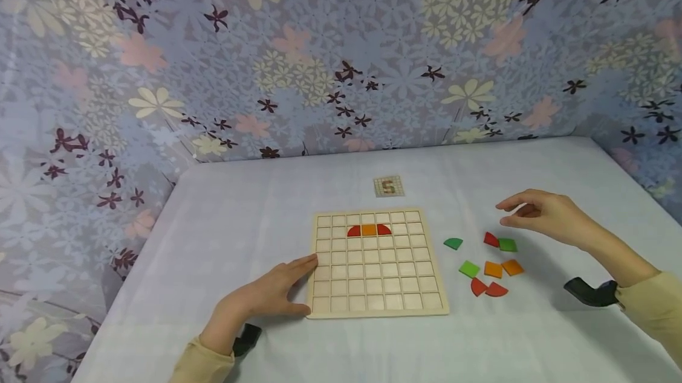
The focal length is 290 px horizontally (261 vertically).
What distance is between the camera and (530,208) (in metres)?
0.461

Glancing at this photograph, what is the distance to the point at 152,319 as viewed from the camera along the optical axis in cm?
48.8

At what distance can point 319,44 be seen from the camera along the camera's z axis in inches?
18.70

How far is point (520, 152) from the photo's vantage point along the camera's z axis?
0.662 meters

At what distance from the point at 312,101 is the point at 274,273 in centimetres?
37.2

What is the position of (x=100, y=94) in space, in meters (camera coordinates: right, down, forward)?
(-0.425, -0.190, 0.507)

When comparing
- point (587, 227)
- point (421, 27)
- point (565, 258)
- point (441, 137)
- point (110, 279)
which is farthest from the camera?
point (441, 137)

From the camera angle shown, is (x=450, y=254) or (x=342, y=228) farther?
(x=342, y=228)

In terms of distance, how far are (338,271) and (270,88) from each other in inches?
15.90

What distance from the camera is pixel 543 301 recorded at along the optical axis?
45.0cm

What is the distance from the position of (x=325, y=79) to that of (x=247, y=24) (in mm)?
160

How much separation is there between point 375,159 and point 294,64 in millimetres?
313

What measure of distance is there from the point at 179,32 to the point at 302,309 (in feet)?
1.754

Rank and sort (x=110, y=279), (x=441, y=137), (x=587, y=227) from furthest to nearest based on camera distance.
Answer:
1. (x=441, y=137)
2. (x=110, y=279)
3. (x=587, y=227)

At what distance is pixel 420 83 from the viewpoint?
531mm

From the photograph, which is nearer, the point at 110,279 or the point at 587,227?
the point at 587,227

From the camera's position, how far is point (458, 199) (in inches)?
23.50

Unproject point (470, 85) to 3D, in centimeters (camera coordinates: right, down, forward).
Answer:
(23.8, -21.8, 53.3)

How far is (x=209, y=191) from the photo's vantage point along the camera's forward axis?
0.710 meters

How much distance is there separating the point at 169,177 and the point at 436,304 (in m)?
0.664

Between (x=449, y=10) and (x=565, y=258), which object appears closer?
(x=449, y=10)

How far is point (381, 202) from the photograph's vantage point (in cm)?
62.0

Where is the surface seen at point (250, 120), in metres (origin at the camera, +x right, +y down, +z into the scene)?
(-0.200, -0.174, 0.638)
